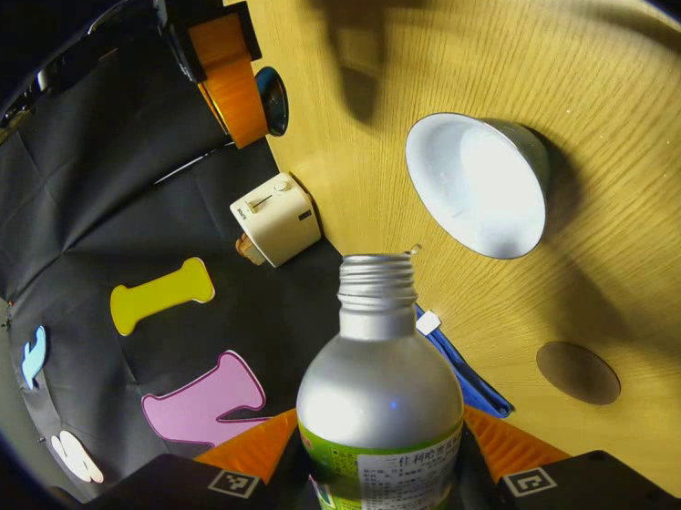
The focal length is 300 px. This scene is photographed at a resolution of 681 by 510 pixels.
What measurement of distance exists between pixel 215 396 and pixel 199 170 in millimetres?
737

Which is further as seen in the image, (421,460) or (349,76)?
(349,76)

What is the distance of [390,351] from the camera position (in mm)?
83

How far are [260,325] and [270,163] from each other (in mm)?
524

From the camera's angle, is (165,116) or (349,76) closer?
(349,76)

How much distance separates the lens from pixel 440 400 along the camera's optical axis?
0.08 meters

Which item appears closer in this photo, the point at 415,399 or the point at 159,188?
the point at 415,399

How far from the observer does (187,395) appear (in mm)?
489

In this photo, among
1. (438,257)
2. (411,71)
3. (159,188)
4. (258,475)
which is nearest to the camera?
(258,475)

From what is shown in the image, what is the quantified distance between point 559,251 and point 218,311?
2.191 ft

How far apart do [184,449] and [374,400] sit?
0.63m

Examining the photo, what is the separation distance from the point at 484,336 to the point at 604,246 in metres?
0.26

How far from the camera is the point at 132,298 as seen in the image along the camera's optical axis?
2.109 ft

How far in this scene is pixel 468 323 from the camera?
35.6cm

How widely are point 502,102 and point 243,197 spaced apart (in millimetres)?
636

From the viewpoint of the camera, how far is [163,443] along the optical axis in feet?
1.35

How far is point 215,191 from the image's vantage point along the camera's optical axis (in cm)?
82.6

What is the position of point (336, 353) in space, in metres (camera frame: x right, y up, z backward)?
(-0.002, -0.036, -0.088)

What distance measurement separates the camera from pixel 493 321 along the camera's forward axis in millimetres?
291

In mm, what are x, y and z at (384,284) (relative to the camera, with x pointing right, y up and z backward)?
(13, -10, -87)

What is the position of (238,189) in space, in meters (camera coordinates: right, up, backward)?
(-0.313, 0.226, -0.830)

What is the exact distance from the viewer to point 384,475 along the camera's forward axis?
0.07 meters

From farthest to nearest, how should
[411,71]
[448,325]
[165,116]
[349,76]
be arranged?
[165,116] → [448,325] → [349,76] → [411,71]
